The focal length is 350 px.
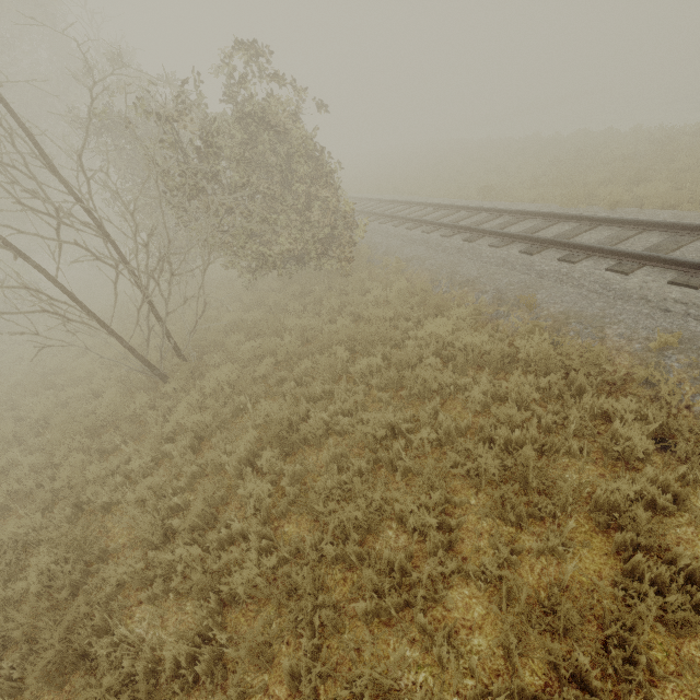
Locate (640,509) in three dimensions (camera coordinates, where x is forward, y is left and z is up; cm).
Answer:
(311, -258, -141)

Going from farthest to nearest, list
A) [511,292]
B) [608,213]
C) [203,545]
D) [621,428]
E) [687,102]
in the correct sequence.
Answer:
[687,102] > [608,213] > [511,292] > [203,545] > [621,428]

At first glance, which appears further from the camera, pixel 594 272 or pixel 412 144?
pixel 412 144

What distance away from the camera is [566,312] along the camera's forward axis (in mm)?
5914

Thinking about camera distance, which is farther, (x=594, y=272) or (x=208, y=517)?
(x=594, y=272)

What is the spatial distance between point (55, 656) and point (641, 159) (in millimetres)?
21208

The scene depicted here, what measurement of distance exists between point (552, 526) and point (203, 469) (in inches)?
192

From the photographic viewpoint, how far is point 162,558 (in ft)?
13.2

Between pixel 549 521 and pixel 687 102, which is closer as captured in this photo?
pixel 549 521

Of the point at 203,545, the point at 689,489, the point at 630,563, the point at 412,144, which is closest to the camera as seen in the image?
the point at 630,563

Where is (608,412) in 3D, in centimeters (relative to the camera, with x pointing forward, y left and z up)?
(461, -341, -83)

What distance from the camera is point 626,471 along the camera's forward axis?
394 centimetres

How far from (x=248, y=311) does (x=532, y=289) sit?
7.56 m

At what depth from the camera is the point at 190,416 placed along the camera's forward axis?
6418 millimetres

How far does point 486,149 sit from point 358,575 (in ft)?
95.9

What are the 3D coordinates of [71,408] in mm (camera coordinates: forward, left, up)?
(8109, 6449, -1356)

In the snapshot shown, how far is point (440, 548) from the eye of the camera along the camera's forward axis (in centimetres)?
353

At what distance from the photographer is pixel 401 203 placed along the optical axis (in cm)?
1543

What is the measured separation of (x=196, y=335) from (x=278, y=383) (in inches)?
157

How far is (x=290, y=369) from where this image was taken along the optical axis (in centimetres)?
714

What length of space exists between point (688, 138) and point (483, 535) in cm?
1903
